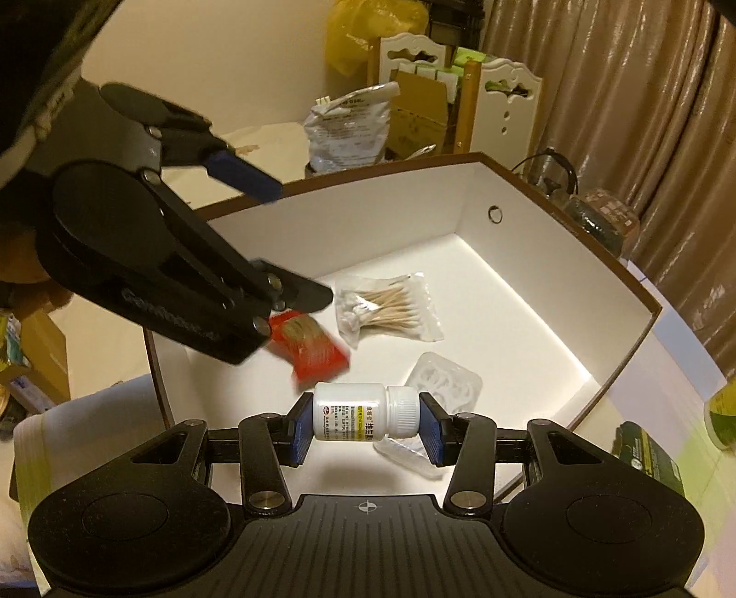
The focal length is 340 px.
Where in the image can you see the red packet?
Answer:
(313, 354)
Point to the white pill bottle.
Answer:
(364, 412)
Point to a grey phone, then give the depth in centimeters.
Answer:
grey phone not visible
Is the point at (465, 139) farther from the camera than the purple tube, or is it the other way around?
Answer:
not in this picture
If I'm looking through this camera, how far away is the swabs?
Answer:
31.1 cm
